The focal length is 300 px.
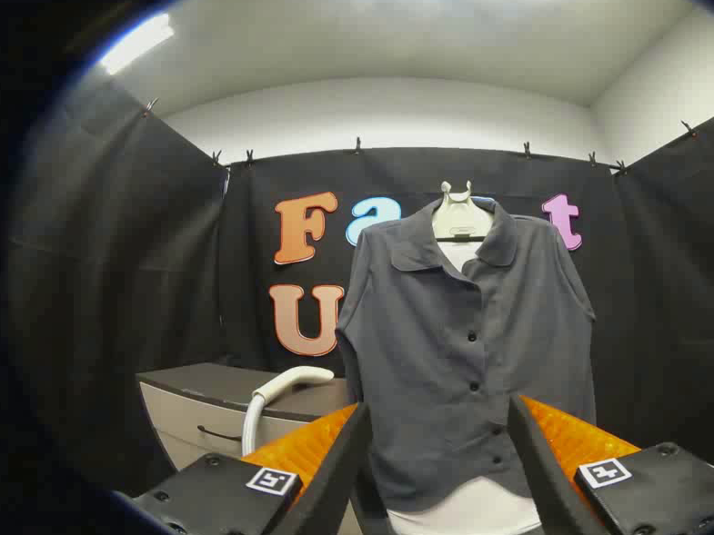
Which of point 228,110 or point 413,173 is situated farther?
point 228,110

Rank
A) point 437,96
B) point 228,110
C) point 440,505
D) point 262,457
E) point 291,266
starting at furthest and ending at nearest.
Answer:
point 228,110, point 437,96, point 291,266, point 440,505, point 262,457

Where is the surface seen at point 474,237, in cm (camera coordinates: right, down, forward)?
(22.4, -6.9, 54.3)

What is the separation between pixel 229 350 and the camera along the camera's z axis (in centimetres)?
125.9

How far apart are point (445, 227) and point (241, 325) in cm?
108.1

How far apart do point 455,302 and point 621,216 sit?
1.288 meters

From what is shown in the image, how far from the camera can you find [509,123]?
2.044m

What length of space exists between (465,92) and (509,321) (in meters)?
2.730

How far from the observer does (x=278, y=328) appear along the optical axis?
4.066ft

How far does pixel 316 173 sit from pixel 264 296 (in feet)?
2.305

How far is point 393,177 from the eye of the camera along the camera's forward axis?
1317 millimetres

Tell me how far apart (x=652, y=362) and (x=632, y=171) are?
1183 millimetres

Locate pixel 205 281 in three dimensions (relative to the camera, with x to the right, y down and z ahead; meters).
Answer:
(-0.713, 0.058, 1.252)

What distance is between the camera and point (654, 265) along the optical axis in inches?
32.27

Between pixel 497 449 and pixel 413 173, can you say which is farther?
pixel 413 173

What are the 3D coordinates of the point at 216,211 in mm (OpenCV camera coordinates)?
(-742, -328, 1390)

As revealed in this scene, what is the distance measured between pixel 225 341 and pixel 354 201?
3.092 ft

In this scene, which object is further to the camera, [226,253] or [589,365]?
[226,253]

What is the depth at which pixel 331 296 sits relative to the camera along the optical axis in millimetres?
1214

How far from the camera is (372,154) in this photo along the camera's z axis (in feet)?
4.497

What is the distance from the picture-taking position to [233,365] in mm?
1237

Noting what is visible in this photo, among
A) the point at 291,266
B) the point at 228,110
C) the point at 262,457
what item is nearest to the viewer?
the point at 262,457

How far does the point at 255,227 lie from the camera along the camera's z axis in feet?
4.481
